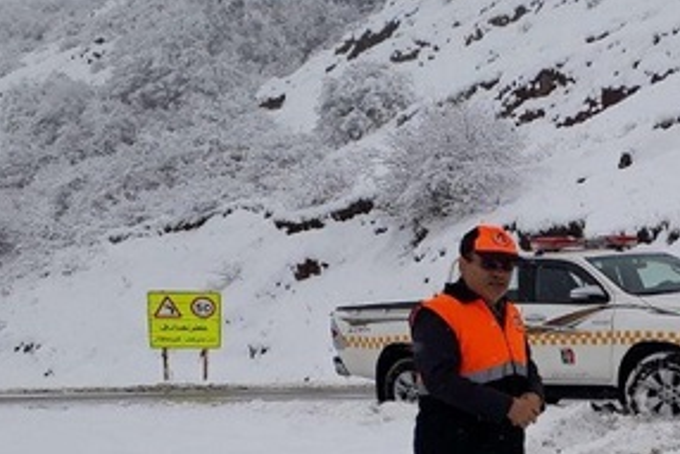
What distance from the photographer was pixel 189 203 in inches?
1535

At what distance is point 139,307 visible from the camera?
32.4 meters

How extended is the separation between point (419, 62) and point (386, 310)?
3431 cm

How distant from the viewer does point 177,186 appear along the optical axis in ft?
138

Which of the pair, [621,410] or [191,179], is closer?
[621,410]

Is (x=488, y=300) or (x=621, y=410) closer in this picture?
(x=488, y=300)

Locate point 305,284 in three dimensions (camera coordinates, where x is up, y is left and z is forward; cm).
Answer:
(-153, 89, 2904)

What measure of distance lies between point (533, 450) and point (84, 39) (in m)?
78.5

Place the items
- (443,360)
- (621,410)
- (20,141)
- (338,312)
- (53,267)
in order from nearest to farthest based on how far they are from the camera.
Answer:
(443,360), (621,410), (338,312), (53,267), (20,141)

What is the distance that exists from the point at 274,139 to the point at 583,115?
560 inches

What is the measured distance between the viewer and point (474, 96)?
3723 cm

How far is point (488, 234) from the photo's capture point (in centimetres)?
439

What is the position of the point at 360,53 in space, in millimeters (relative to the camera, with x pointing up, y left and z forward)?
(8230, -1039, 52250)

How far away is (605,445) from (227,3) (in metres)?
56.9

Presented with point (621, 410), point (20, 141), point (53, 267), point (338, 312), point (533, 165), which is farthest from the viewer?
point (20, 141)

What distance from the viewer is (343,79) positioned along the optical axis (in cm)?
4244

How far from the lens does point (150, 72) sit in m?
57.2

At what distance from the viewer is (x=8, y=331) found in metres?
35.4

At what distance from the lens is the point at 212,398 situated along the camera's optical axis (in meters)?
17.1

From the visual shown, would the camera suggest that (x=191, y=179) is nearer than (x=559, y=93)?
No

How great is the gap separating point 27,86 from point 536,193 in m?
43.2

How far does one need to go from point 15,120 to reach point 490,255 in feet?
193

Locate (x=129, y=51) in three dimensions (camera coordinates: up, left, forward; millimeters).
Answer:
(10090, 11971, 65475)
